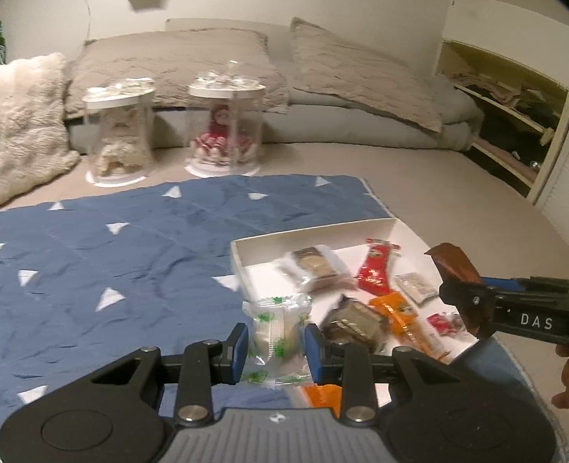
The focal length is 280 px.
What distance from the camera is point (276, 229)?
500 mm

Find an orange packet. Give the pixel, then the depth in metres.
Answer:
(399,313), 0.345 metres

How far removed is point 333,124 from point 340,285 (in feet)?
2.331

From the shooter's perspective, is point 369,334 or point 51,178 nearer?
point 369,334

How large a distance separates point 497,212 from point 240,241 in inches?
36.82

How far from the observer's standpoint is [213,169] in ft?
2.186

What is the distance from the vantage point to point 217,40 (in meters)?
0.836

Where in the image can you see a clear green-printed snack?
(277, 329)

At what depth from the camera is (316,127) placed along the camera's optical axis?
93.1 cm

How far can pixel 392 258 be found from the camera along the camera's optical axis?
491 millimetres

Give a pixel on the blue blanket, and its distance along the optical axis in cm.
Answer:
(86, 252), 38.3 cm

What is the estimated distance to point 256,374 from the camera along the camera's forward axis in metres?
0.132

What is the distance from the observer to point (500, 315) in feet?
0.440

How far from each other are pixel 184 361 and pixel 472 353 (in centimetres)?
42.4

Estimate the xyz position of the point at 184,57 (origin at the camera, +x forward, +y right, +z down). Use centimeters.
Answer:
(73.2, -30.5, -55.5)

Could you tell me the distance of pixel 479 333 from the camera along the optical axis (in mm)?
156

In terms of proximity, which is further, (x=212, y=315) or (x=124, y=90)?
(x=124, y=90)

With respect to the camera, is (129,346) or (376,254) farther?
(376,254)

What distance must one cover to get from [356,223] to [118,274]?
393mm

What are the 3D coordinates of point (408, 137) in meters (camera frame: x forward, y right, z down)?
(1.080, 0.523, -0.408)
